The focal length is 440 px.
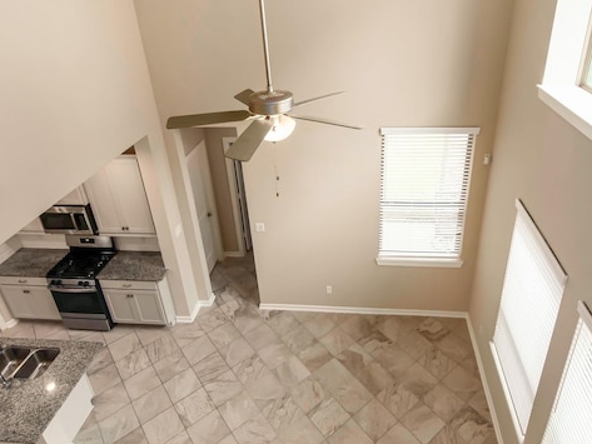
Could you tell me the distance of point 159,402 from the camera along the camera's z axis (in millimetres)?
4948

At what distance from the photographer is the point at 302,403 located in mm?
4752

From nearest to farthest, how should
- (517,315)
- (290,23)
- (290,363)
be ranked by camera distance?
(517,315) < (290,23) < (290,363)

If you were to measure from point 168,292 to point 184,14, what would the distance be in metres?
3.30

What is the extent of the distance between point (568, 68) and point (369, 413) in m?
3.65

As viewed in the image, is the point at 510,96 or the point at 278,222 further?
the point at 278,222

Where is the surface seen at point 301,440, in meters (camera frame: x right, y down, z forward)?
(0.06, 2.17, 4.36)

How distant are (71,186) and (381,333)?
382 centimetres

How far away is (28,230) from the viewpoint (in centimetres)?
634

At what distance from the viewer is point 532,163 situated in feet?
10.9

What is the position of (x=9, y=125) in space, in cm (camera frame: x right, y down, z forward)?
(-181, -61, 300)

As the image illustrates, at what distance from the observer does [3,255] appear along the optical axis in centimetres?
635

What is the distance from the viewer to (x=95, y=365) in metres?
5.51

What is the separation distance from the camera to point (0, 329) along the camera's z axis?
6307 millimetres

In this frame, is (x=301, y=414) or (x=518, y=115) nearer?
(x=518, y=115)

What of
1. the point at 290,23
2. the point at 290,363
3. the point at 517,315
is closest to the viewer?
the point at 517,315

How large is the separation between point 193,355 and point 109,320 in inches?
52.8

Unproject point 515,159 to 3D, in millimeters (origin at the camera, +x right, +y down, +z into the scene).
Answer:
(1943, -555, 3775)

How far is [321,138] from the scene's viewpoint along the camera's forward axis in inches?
190

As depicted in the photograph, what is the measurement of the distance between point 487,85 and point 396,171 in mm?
1277

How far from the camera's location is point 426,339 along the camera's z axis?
5.38 meters

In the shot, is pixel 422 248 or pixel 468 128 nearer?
pixel 468 128

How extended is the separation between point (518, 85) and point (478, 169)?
1.14m
